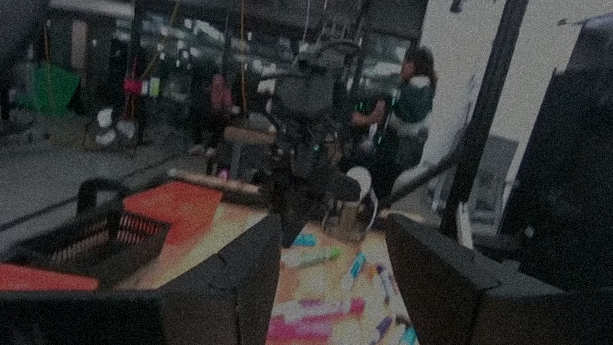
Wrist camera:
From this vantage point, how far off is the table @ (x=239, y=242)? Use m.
Roughly 0.08 m
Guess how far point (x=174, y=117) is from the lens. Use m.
Roughly 4.31 m
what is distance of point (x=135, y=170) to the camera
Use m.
Roughly 3.49 m
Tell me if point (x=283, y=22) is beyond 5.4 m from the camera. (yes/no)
No
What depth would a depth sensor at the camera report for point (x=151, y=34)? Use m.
Roughly 4.22 m
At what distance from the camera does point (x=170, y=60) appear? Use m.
Roughly 4.23 m
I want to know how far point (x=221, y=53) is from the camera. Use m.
Roughly 4.16 m
